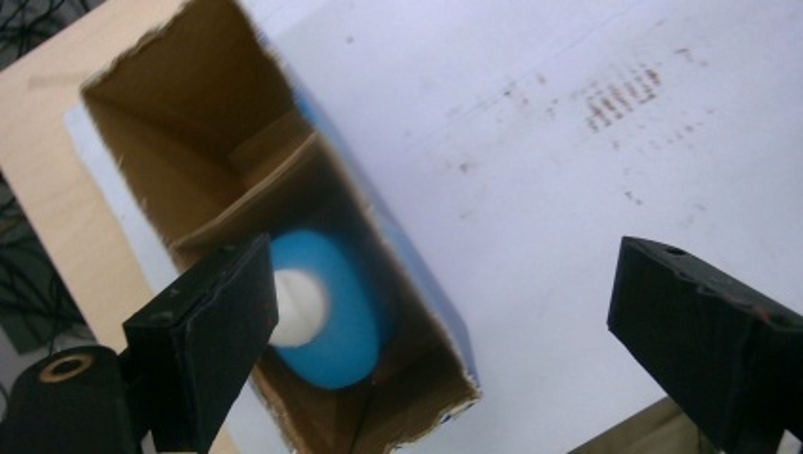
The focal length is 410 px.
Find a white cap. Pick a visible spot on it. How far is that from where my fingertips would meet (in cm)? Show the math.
Where the fingertips would meet: at (437, 254), depth ≈ 11.4 cm
White cap: at (302, 297), depth ≈ 17.5 cm
Ahead = object depth - fingertip depth = 17.5 - 11.4 = 6.1 cm
Right of the fingertips ≈ -5.2 cm
Down from the fingertips ≈ 2.2 cm
Distance = √(ahead² + right² + down²) = √(6.1² + (-5.2)² + 2.2²) = 8.3 cm
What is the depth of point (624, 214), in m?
0.351
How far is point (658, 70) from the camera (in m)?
0.352
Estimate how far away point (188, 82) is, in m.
0.263
